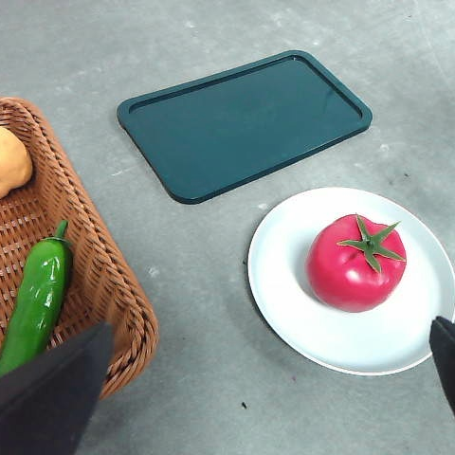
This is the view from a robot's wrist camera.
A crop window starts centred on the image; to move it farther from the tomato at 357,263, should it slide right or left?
Left.
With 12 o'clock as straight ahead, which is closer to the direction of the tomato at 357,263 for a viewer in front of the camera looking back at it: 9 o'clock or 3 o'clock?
9 o'clock.
